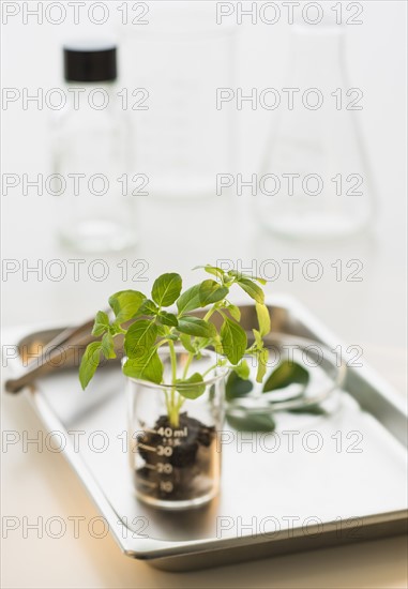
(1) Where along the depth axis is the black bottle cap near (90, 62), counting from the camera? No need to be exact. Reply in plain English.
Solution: I'd say 1.09 metres.
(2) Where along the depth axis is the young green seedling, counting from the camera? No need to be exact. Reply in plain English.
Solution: I'd say 0.79 metres.
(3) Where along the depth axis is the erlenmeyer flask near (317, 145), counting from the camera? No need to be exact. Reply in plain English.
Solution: I'd say 1.17 metres.
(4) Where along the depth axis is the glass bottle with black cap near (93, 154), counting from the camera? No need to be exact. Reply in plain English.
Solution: I'd say 1.16 metres.
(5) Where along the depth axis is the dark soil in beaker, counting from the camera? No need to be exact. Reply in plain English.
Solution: I'd say 0.83 metres.
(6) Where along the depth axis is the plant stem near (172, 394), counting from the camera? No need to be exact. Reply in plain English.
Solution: I'd say 0.83 metres.
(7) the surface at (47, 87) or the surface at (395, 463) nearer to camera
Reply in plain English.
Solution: The surface at (395, 463) is the nearer one.
